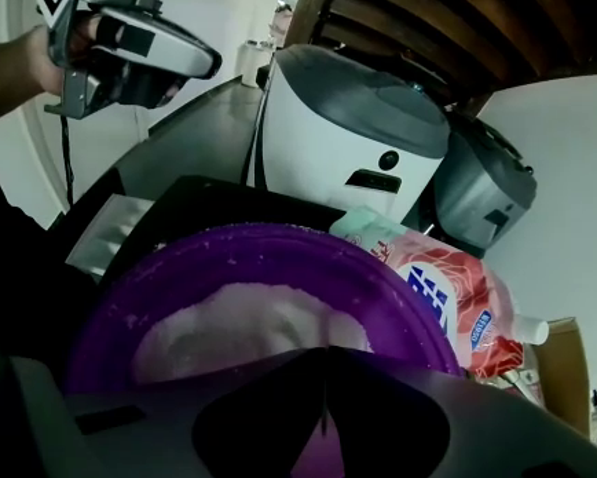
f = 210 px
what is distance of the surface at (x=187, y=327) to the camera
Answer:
approx. 12.2 cm
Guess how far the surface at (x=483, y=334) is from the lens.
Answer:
approx. 14.3 cm
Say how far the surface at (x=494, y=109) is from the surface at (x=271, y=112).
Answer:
approx. 161.4 cm
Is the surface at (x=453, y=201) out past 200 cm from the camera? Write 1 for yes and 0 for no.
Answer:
0
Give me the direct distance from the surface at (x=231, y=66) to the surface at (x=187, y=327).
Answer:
approx. 426.8 cm
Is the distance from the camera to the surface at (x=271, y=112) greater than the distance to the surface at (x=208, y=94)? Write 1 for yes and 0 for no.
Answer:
0
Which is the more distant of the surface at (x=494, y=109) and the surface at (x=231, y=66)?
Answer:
the surface at (x=231, y=66)
